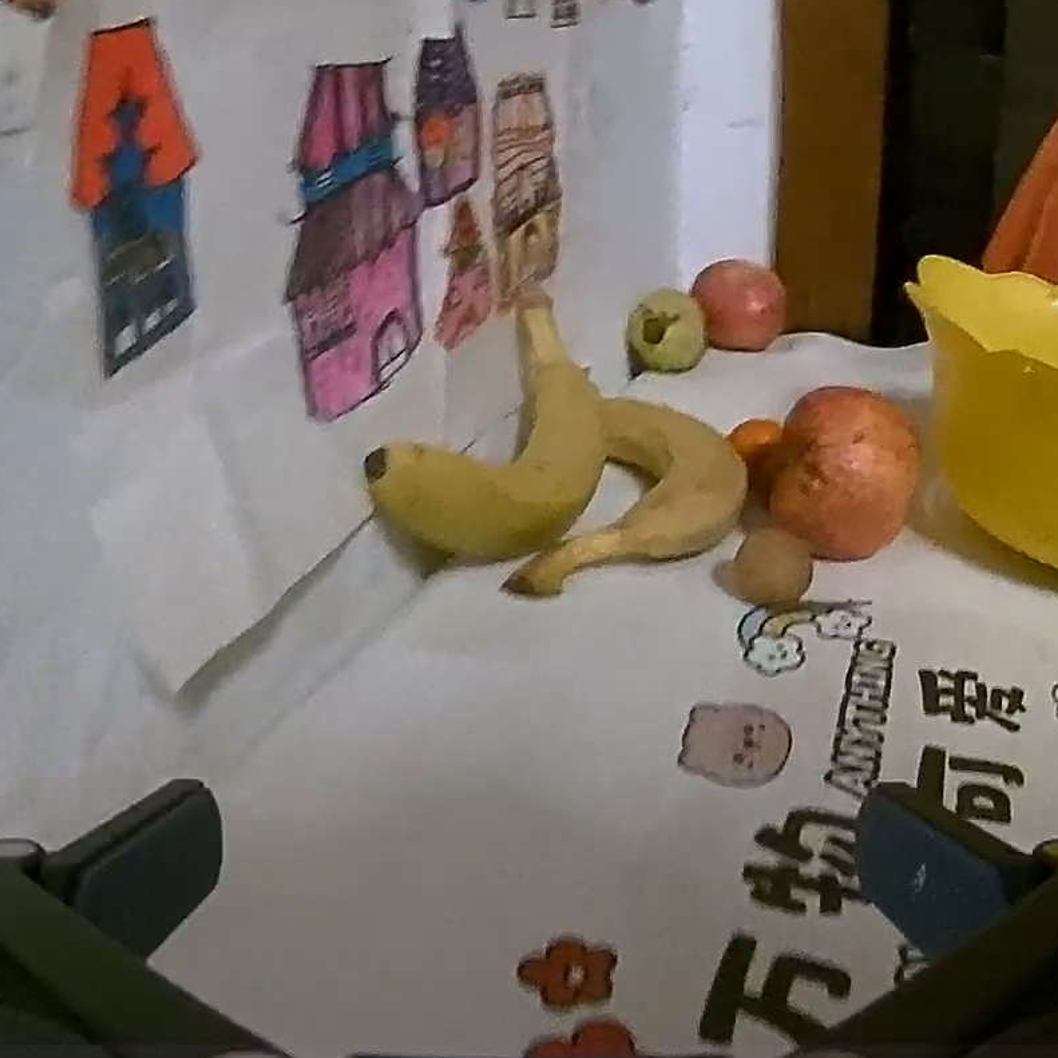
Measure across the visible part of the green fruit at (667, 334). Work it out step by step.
Actual size ≈ 5.3 cm
Endpoints: (667, 288), (667, 372)
Apparent size = 372 - 288 = 84 px
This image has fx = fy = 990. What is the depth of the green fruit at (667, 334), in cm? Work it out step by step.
Depth = focal length * actual size / apparent size = 990 * 5.3 / 84 = 62.5 cm
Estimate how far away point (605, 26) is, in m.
0.475
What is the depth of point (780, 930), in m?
0.216
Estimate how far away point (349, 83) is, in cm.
27.4
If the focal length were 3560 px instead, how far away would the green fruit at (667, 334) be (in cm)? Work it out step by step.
Depth = focal length * actual size / apparent size = 3560 * 5.3 / 84 = 224.6 cm
